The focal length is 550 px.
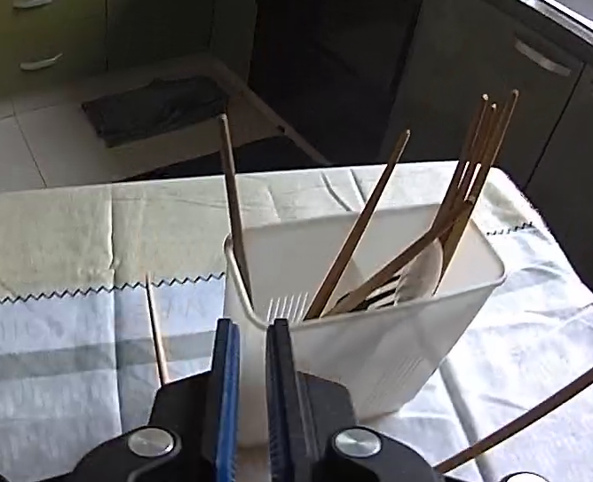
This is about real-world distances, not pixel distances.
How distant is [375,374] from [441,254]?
8.4 centimetres

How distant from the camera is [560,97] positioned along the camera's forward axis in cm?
92.1

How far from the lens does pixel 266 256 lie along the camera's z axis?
0.929 feet

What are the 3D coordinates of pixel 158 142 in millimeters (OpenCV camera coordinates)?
(-439, -313, 1685)

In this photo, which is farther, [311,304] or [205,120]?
[205,120]

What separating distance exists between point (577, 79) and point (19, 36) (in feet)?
5.052

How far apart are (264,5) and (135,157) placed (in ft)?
2.031

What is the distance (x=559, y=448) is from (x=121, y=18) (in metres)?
1.743

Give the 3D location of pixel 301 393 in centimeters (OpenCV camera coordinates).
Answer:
(0.1, 2.8, 9.6)

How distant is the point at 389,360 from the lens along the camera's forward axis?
11.89 inches

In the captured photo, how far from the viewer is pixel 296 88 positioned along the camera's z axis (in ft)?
5.262

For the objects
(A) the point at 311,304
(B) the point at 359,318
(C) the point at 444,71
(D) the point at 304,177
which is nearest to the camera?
(B) the point at 359,318

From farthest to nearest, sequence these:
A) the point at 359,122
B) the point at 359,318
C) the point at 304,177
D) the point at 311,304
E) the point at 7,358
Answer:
the point at 359,122 > the point at 304,177 > the point at 7,358 > the point at 311,304 > the point at 359,318

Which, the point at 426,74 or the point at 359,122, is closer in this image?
the point at 426,74

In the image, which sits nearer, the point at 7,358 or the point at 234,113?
the point at 7,358

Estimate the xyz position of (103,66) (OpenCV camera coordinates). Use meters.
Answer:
(-0.665, -0.604, 1.742)

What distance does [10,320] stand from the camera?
0.380 meters

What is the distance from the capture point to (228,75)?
6.321 ft

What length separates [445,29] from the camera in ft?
3.551

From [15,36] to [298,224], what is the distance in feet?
5.205

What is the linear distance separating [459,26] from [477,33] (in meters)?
0.047

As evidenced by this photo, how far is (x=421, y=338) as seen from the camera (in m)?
0.293

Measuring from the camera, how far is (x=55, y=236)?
0.448 metres
